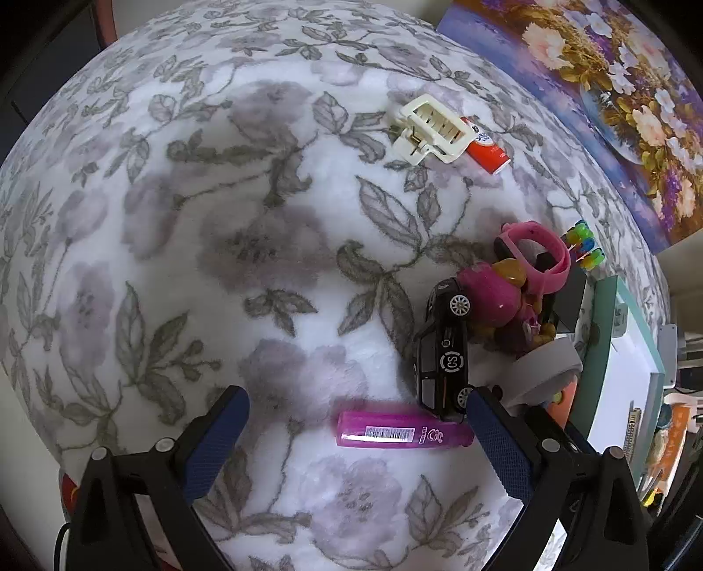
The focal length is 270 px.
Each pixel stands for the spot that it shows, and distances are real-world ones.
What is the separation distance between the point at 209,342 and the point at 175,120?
0.17 m

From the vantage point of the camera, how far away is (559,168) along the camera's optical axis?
207mm

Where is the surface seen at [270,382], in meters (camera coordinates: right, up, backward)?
(-0.042, -0.036, -0.125)

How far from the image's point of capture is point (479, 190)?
0.17m

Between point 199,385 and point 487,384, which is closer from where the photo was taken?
point 199,385

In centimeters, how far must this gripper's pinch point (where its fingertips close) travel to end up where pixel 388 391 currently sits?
2.0

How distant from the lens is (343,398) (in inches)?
5.18

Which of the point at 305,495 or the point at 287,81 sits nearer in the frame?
the point at 305,495

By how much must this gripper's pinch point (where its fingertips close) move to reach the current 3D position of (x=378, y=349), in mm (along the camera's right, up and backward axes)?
(12, 14, -9)

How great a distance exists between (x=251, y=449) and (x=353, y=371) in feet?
0.22

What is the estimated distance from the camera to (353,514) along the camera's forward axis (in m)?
0.12

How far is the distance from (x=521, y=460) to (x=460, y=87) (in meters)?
0.32

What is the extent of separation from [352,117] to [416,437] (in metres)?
0.21

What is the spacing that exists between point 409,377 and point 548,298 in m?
0.11

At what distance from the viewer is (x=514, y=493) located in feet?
0.20

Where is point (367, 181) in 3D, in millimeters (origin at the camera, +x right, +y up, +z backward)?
(7, 79, -153)

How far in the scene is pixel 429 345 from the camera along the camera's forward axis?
0.399 feet

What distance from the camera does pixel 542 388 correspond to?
5.13 inches

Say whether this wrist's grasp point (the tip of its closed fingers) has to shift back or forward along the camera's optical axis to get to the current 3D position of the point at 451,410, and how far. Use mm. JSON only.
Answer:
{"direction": "back", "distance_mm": 18}

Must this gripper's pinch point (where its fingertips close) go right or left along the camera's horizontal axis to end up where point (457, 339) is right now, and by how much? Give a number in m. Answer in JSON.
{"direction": "right", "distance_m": 0.047}

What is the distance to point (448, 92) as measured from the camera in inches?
6.88

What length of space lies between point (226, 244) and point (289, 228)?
0.04 m

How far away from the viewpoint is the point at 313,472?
12.2 centimetres

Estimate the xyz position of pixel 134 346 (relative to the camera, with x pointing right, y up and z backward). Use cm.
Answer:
(-12.2, -2.0, -11.0)
